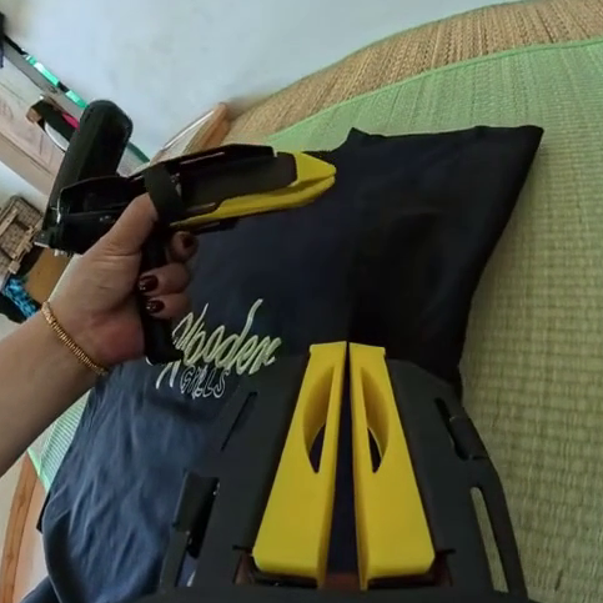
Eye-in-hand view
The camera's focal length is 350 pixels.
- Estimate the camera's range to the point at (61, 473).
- approx. 18.4 inches
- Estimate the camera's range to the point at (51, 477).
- approx. 19.7 inches
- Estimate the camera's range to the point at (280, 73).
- approx. 32.7 inches
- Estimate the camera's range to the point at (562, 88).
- approx. 10.7 inches
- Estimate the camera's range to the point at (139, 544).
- approx. 10.6 inches
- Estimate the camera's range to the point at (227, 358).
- approx. 13.8 inches
